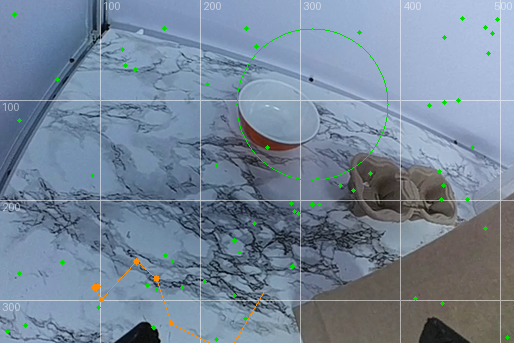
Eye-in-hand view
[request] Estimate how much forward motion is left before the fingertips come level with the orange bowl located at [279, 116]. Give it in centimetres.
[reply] 38.6 centimetres
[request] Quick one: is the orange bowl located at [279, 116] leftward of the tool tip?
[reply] Yes
